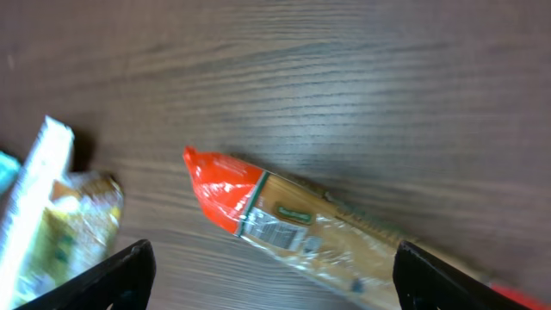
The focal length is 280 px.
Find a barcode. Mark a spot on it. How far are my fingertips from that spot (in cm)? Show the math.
Where the fingertips would meet: at (272, 256), depth ≈ 9.5 cm
Barcode: at (281, 233), depth ≈ 21.1 cm
Ahead = object depth − fingertip depth = 21.1 − 9.5 = 11.6 cm
Right of the fingertips ≈ 0.7 cm
Down from the fingertips ≈ 2.5 cm
Straight-line distance = √(ahead² + right² + down²) = √(11.6² + 0.7² + 2.5²) = 11.9 cm
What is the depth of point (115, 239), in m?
0.297
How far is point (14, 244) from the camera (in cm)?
26.6
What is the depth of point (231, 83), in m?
0.272
